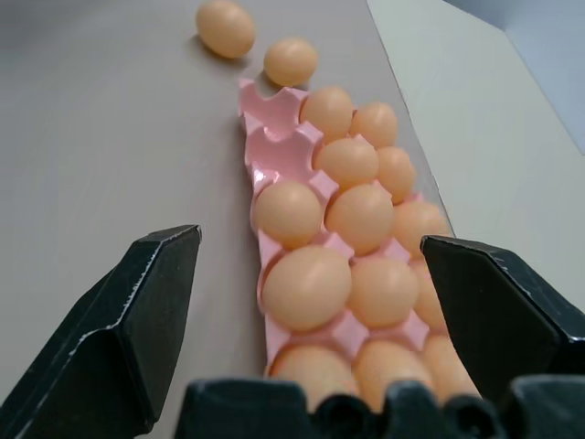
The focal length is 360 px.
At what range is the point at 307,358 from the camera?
167 millimetres

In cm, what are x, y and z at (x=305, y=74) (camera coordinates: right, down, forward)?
(1.5, -12.1, 30.4)

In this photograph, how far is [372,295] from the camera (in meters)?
0.20

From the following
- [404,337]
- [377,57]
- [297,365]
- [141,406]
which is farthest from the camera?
[377,57]

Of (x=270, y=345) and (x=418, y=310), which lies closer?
(x=270, y=345)

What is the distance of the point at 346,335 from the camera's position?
18.4 centimetres

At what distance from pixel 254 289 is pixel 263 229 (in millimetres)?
42

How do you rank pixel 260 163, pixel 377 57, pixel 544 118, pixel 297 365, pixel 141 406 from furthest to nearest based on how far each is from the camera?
pixel 544 118 > pixel 377 57 > pixel 260 163 > pixel 297 365 > pixel 141 406

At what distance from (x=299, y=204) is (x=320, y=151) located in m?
0.07

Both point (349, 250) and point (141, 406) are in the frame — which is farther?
point (349, 250)

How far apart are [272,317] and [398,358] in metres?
0.07

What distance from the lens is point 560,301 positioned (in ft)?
0.20

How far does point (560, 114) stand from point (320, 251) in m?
0.64

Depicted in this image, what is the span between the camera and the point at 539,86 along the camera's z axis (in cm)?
64.3

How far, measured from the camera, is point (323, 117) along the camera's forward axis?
26.8 centimetres

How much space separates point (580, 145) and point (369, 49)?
0.41 metres

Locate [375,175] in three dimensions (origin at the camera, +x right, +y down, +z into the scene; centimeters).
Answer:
(6.1, -3.0, 25.0)

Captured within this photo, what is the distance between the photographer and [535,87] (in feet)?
2.12

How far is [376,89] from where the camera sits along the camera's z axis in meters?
0.39

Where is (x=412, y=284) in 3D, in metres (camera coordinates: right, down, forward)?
(0.070, 0.037, 0.202)

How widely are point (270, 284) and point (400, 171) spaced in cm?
14.0

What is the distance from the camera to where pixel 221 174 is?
24.4 centimetres
